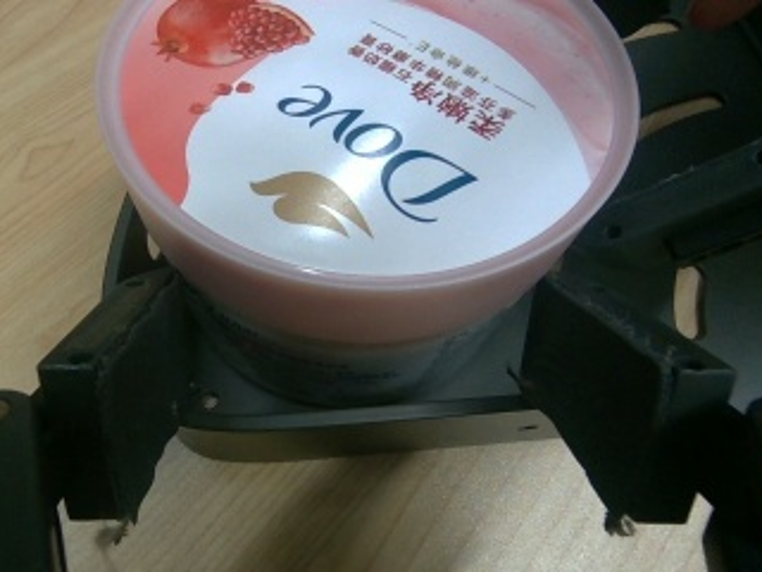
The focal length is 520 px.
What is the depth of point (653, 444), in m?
0.07
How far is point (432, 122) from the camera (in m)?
0.07
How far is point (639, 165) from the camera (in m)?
0.17
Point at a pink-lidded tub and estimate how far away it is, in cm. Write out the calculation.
Location: (370, 148)
Edges: (134, 202), (603, 202)
Size in pixels = 603 - 134 = 469 px
Physical size ≈ 6.3 cm
Depth = focal length * physical size / size in pixels = 520 * 6.3 / 469 = 7.0 cm
